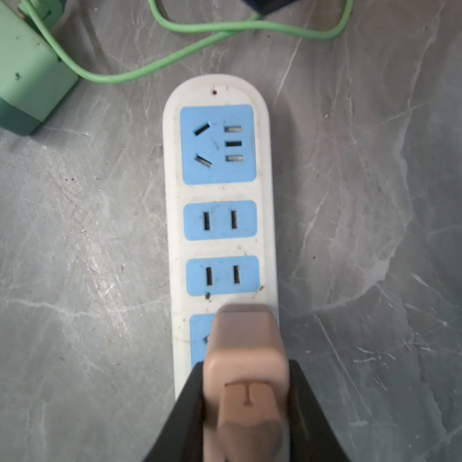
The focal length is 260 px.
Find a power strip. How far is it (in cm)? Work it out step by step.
Location: (216, 115)
Endpoints: (168, 237), (274, 232)
Span in the image = √((274 - 168)² + (237 - 232)²) = 106 px
Physical span ≈ 5.0 cm
Depth = focal length × physical span / span in the image = 260 × 5.0 / 106 = 12.3 cm
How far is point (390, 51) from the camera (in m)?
0.154
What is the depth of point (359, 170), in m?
0.154
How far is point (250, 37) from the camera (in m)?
0.152
